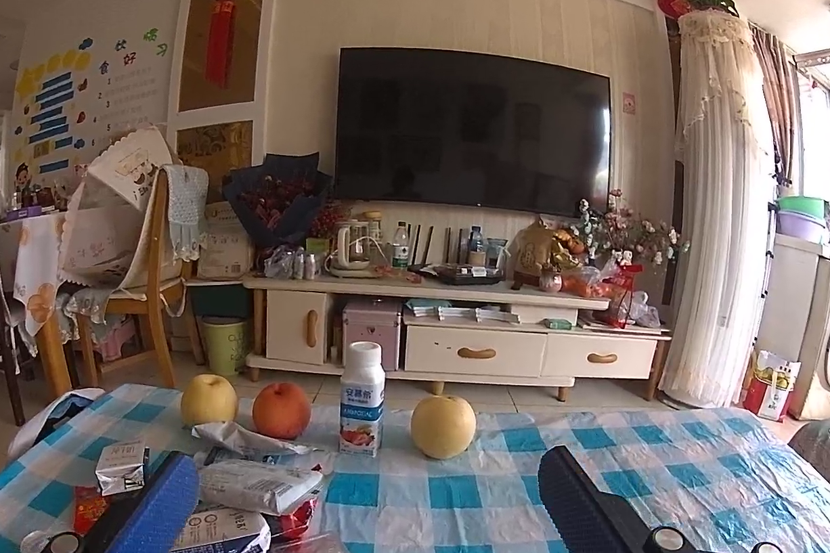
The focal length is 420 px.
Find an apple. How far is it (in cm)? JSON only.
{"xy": [443, 422], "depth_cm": 47.9}
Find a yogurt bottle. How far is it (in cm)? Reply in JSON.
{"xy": [363, 375], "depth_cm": 47.7}
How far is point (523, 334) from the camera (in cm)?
154.2
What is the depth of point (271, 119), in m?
1.685
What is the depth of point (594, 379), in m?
1.803
